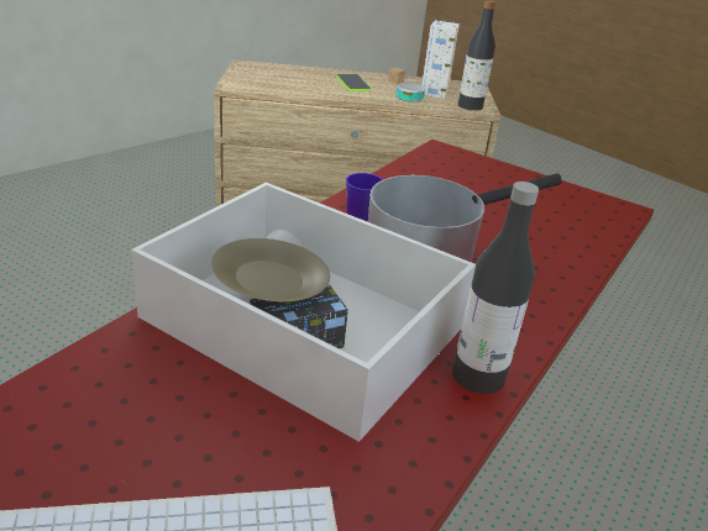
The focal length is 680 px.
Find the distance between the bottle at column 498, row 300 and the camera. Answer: 86.3 centimetres
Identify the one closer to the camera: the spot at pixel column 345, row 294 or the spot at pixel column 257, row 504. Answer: the spot at pixel column 257, row 504
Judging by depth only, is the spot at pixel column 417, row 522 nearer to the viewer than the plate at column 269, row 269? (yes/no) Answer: yes
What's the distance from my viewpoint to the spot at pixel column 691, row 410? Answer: 212.4 centimetres
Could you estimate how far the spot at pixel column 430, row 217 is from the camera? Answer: 130.7 centimetres
